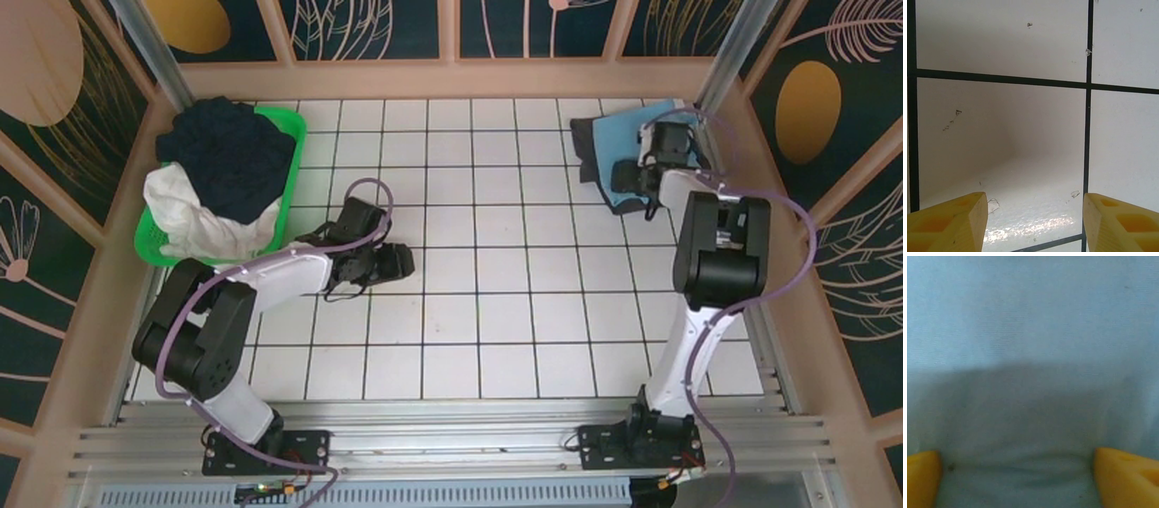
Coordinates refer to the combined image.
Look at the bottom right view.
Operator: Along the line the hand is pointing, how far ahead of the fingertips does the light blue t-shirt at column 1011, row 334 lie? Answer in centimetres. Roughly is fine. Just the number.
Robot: 2
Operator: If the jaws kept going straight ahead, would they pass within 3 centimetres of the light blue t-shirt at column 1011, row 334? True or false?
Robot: False.
